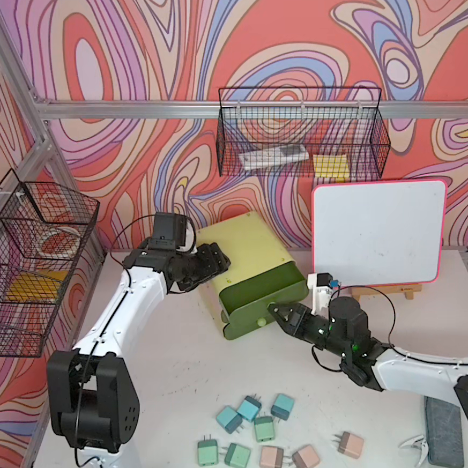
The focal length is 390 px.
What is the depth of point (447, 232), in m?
1.23
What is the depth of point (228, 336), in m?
0.99
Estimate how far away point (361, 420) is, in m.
0.89
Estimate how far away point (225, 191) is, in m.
1.11
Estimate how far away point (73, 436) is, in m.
0.50
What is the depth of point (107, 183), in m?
1.07
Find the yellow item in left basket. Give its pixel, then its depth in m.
(44, 286), 0.724 m
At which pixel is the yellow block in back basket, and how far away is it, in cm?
(341, 172), 84.7 cm
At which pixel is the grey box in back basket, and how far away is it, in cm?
(267, 157), 90.1 cm
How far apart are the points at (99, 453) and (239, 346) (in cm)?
52.1
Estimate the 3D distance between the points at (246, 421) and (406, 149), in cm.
78.4
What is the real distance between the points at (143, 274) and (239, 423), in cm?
44.4
